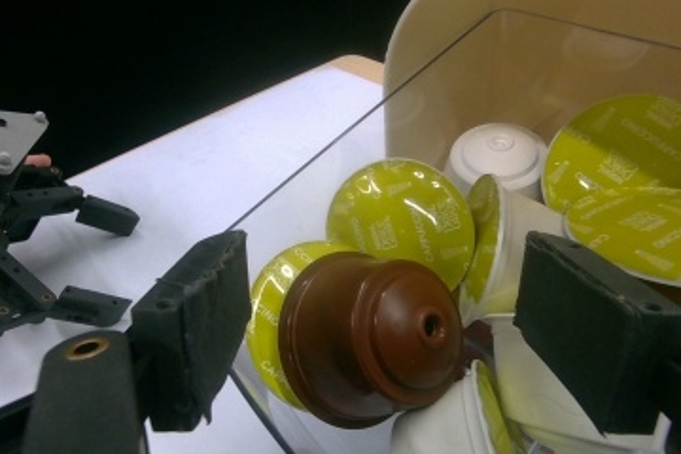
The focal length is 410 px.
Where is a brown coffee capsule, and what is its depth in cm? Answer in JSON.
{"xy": [369, 318], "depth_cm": 9.8}
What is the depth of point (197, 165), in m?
0.40
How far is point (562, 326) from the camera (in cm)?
7.7
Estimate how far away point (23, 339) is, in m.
0.27
